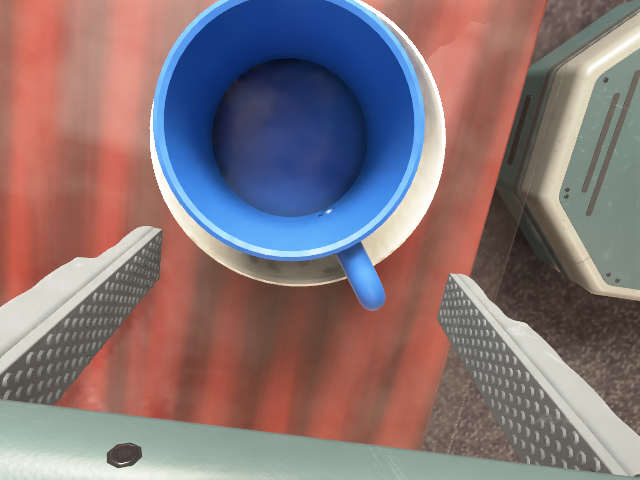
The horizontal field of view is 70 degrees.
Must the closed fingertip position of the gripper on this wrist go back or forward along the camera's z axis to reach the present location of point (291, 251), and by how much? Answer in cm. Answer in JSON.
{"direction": "back", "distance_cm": 4.9}

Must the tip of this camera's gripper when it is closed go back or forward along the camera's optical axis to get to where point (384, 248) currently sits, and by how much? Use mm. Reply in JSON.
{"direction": "forward", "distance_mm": 20}

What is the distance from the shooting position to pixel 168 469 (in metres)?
0.064

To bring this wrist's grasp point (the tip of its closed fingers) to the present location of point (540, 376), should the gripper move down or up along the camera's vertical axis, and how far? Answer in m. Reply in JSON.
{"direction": "down", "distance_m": 0.023}

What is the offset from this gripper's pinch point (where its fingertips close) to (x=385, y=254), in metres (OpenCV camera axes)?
(0.039, -0.009, 0.019)

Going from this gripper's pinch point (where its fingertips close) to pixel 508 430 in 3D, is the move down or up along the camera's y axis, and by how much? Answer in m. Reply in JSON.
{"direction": "down", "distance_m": 0.042}

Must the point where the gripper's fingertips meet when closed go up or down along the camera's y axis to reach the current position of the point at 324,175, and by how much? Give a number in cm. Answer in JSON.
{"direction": "up", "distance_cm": 4.9}

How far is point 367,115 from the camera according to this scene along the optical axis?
223 millimetres

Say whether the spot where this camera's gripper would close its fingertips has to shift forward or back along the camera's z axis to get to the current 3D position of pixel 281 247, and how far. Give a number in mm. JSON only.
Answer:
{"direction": "back", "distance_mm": 44}

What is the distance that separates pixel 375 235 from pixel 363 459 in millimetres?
170

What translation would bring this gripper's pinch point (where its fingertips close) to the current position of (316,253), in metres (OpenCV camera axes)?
(0.006, -0.012, -0.050)

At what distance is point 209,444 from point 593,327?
1339 millimetres

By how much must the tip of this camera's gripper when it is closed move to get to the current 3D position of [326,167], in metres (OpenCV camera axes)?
(0.010, -0.053, 0.026)

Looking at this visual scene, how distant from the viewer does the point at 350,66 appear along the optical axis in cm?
19.9

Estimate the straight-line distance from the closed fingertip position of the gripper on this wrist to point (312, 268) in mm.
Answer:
29

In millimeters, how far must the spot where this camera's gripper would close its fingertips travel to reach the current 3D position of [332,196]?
50

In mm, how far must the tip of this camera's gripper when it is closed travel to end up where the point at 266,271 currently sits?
32

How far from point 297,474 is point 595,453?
0.247ft

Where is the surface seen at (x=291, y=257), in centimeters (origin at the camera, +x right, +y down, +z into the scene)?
(-1.0, 0.6, 15.8)

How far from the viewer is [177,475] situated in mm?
64
